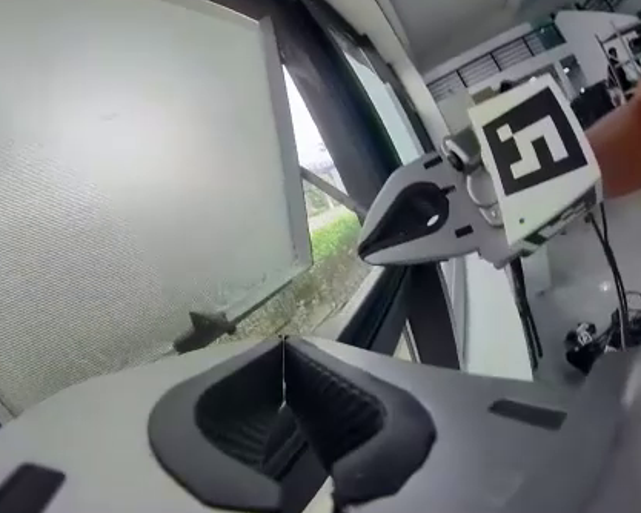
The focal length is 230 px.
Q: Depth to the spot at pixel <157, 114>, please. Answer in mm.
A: 304 mm
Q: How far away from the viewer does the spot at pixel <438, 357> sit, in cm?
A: 67.3 cm
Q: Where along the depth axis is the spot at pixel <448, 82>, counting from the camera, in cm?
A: 379.5 cm
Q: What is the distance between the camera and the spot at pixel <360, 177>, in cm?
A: 56.6 cm
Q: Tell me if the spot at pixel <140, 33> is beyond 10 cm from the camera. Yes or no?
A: yes
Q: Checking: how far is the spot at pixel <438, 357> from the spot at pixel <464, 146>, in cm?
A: 70.6 cm
